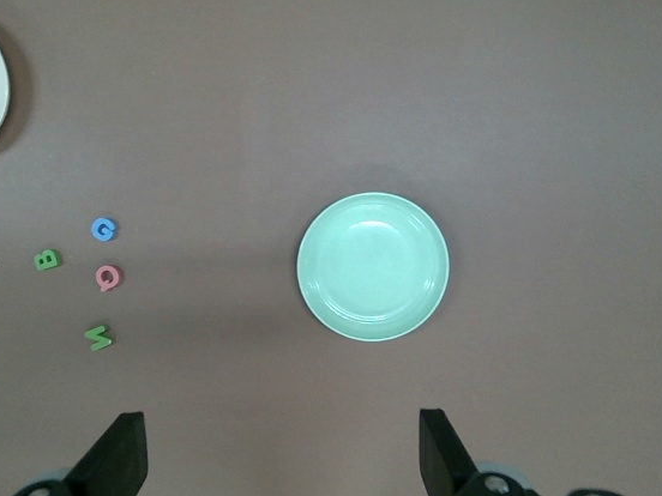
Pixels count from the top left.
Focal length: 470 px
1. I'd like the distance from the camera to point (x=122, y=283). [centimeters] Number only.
63.7
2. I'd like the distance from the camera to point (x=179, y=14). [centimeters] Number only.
59.3
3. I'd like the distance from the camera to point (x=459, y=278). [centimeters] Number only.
63.1
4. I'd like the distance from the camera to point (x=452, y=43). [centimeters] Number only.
59.5
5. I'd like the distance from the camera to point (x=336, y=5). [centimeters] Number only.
59.1
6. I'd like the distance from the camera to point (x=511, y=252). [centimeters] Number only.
62.7
